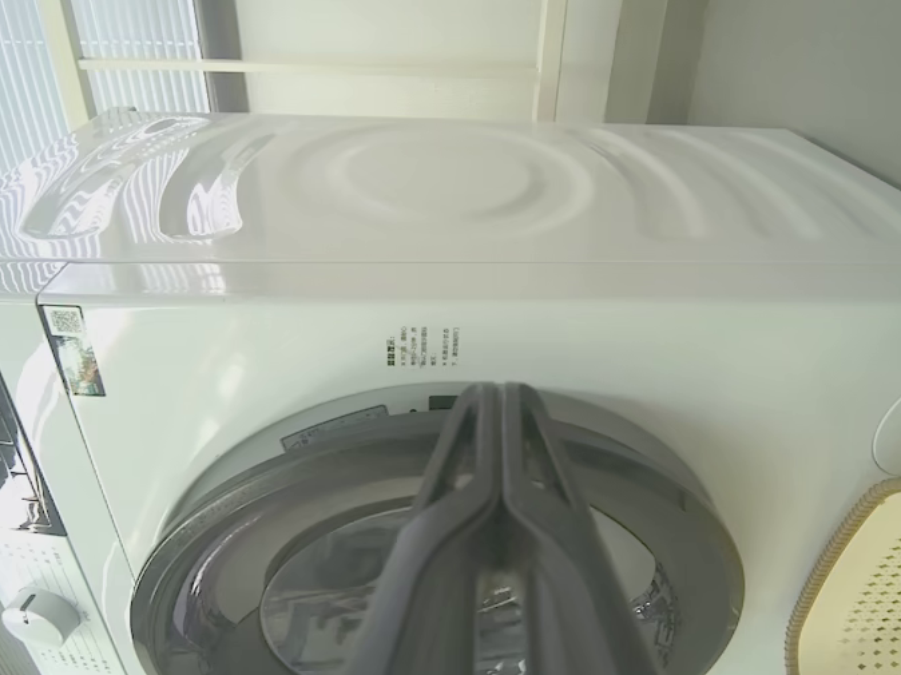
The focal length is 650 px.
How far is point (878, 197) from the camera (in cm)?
60.7
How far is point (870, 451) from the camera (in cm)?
50.7
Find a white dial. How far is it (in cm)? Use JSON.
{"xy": [39, 616], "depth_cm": 51.9}
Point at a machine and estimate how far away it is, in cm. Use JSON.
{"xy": [562, 310], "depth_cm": 41.7}
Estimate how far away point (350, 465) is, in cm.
41.5
